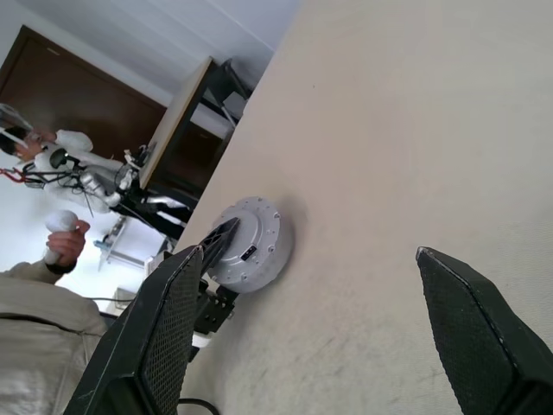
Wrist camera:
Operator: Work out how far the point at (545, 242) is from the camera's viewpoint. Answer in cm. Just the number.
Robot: 14.2
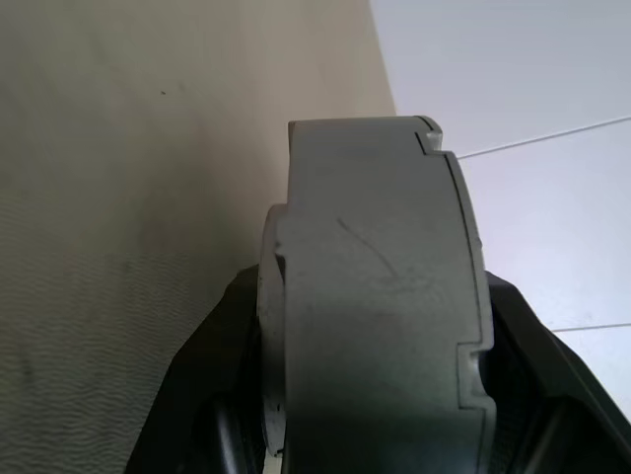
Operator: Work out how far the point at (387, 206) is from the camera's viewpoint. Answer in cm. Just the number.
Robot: 6.8
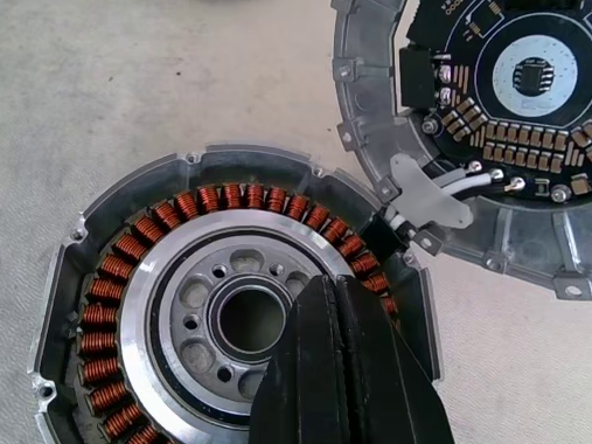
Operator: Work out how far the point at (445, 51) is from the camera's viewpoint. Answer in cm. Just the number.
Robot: 9.0
